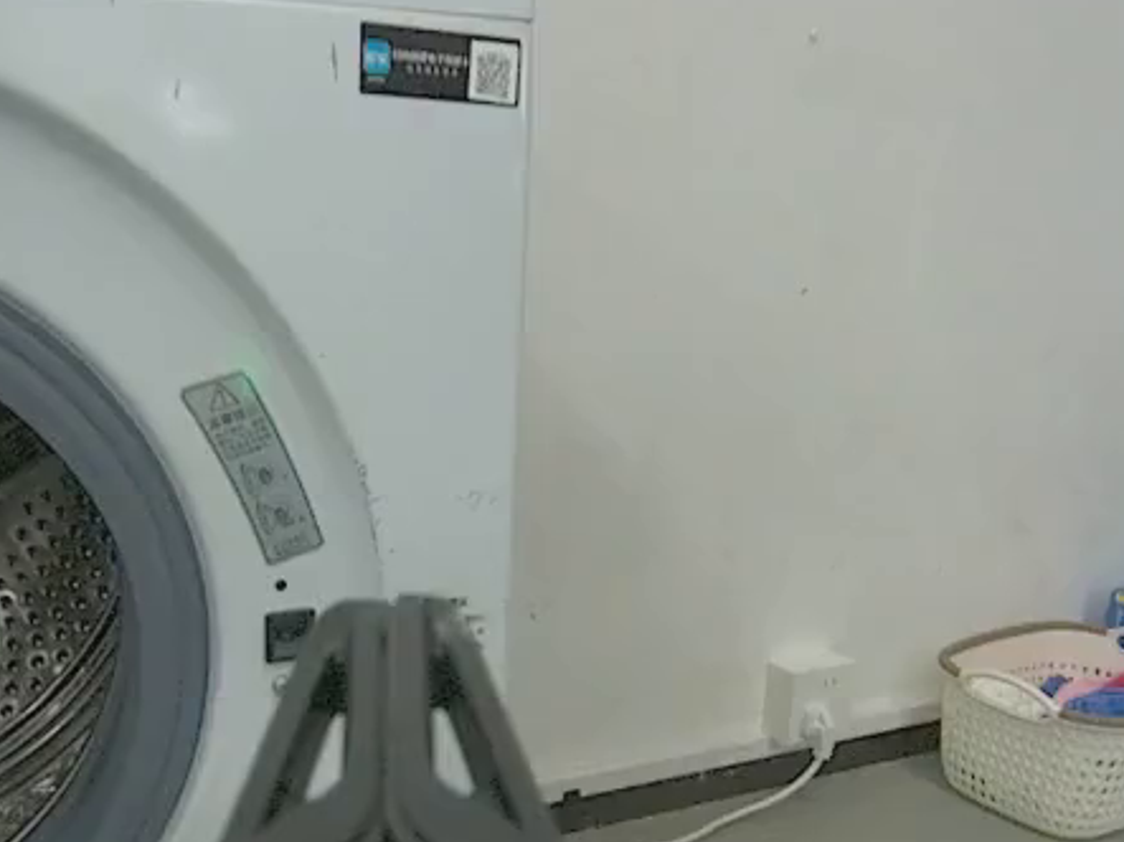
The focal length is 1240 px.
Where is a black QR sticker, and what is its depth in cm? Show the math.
Pixel: (440, 64)
Endpoints: (358, 57), (520, 72)
Size in the image = sqrt((520 - 358)^2 + (72 - 57)^2) = 163 px
Physical size ≈ 6.0 cm
Depth = focal length * physical size / size in the image = 1240 * 6.0 / 163 = 45.6 cm
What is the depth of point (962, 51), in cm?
116.4
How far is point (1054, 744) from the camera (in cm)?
127.2
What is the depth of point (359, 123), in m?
0.444
